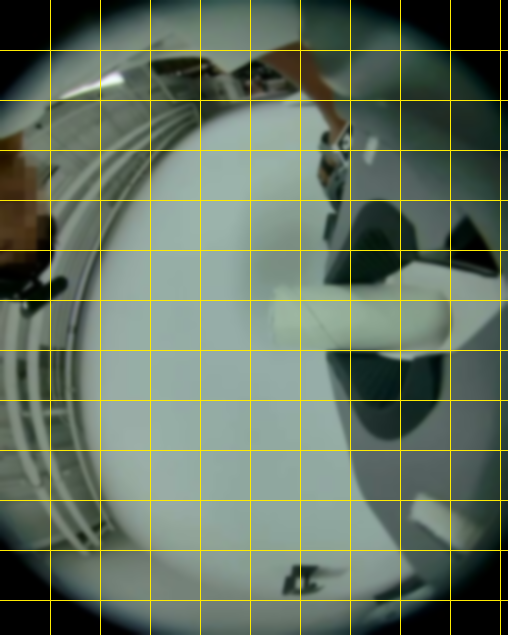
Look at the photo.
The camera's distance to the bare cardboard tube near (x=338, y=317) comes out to 95 mm.
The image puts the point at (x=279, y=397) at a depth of 290 mm.
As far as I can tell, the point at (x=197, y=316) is 393 mm from the camera.
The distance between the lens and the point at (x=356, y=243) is 62 mm.
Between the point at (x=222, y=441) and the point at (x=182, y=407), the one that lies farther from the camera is the point at (x=182, y=407).
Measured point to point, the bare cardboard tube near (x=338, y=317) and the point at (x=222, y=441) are 386 mm apart.
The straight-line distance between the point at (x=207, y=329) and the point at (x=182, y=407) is 227 mm.
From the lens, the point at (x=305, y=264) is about 335 mm away.
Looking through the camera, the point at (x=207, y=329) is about 374 mm away.
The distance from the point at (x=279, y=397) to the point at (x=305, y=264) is 305 mm.
